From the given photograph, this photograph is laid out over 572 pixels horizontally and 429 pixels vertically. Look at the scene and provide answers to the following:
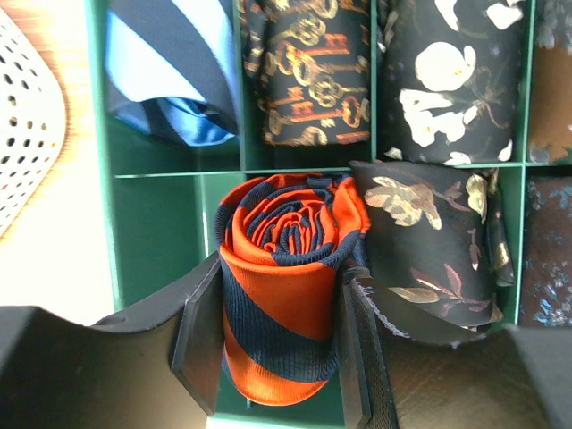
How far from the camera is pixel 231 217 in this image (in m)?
0.126

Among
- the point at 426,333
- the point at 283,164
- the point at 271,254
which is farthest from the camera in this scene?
the point at 283,164

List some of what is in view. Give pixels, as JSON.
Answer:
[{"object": "blue striped tie", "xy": [171, 63]}, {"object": "rolled orange-and-navy striped tie", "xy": [286, 295]}]

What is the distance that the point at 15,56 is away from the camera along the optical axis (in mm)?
206

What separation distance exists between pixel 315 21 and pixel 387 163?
6.1cm

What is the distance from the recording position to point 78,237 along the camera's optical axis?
0.863 ft

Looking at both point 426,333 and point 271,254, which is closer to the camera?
point 426,333

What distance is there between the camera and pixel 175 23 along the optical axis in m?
0.134

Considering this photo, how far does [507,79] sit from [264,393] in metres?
0.142

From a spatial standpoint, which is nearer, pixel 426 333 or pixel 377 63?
pixel 426 333

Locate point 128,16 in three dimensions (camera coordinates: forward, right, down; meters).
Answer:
(0.135, -0.062, -0.077)

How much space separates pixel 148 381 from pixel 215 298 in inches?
1.75

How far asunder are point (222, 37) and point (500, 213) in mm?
142

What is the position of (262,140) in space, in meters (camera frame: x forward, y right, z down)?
(0.172, -0.012, -0.036)

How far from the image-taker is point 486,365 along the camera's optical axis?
3.9 centimetres

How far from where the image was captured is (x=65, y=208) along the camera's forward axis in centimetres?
26.1

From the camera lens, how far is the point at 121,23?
0.136 metres

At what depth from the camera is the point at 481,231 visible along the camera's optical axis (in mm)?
147
